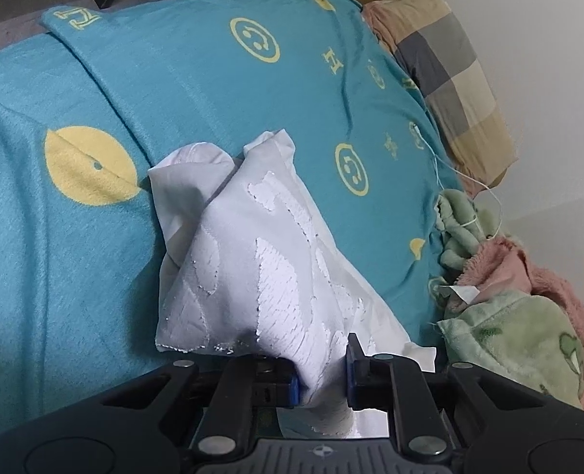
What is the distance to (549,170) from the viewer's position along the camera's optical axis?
3.749 ft

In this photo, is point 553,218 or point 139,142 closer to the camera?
point 139,142

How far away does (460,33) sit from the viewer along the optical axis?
886 millimetres

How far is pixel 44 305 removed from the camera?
0.449 ft

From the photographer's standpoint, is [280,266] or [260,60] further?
[260,60]

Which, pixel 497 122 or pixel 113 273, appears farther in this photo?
pixel 497 122

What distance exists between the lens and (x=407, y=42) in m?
0.834

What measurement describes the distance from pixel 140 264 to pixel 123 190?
4.3 cm

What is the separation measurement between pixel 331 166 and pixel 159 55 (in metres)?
0.232

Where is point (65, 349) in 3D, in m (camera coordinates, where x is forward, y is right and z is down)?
(0.141, -0.110, 0.051)

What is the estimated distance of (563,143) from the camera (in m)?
1.059

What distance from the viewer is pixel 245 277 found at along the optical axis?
0.365ft

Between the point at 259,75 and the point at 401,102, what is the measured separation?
20.33 inches

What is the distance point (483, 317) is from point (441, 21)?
861mm

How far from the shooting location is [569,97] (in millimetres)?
952

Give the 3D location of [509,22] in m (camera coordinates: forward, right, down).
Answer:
(0.900, 0.716, -0.750)

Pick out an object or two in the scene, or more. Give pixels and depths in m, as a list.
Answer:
- teal blanket (21, 256): 0.137 m
- green plush throw (513, 333): 0.459 m
- white garment (267, 266): 0.114 m
- checked pillow (451, 68): 0.887 m

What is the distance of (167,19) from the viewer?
0.934 feet
